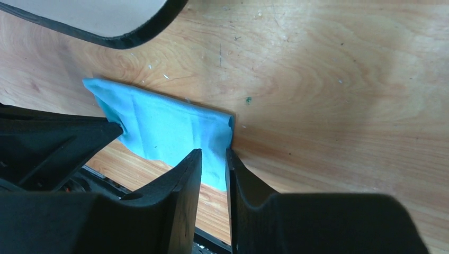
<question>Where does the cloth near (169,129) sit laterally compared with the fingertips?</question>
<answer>left 0.033m</answer>
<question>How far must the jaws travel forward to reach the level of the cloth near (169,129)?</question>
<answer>0.026m</answer>
